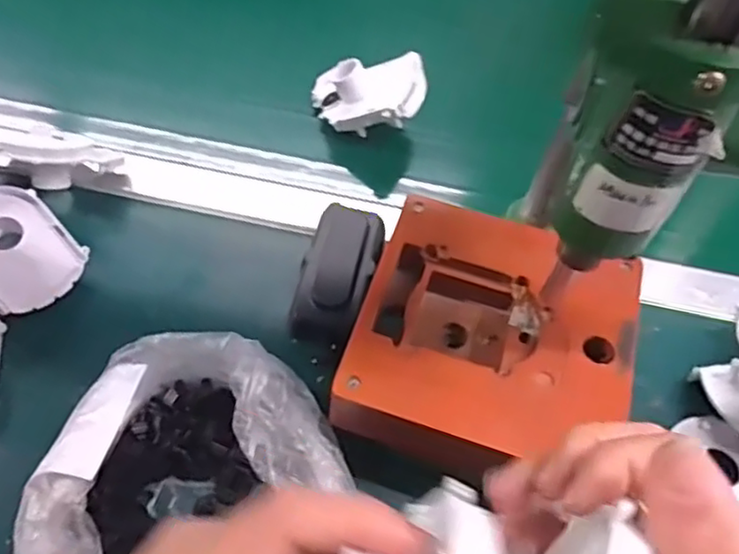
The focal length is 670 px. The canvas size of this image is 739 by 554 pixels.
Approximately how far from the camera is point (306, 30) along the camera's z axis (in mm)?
1527

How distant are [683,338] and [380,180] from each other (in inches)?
10.62

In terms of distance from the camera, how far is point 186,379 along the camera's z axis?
403mm

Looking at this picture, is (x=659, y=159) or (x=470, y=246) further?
(x=470, y=246)

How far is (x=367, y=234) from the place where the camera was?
46.3 centimetres

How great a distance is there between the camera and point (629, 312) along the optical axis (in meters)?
0.388

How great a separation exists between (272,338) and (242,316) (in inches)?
1.02

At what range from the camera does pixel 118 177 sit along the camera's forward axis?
516 mm

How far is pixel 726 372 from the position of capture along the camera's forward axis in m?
0.436

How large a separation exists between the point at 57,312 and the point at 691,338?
1.409 ft

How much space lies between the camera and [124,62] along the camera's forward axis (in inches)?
58.46

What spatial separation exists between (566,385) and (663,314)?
0.484 feet

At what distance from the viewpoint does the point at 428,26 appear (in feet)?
5.181

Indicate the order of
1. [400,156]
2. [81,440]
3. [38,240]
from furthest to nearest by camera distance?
1. [400,156]
2. [38,240]
3. [81,440]

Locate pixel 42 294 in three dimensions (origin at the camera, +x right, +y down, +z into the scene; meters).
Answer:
(-0.215, 0.011, 0.430)

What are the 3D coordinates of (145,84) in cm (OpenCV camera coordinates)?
(-51.3, -44.1, 150.2)

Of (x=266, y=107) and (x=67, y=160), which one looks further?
(x=266, y=107)

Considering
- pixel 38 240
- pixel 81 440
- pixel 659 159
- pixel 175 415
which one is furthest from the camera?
pixel 38 240

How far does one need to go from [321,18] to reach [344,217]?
46.30 inches

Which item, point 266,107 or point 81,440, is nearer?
point 81,440

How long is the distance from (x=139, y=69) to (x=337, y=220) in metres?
1.228

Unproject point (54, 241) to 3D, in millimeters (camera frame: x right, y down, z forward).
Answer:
(-211, -24, 436)

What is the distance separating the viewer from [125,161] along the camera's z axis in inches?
20.07
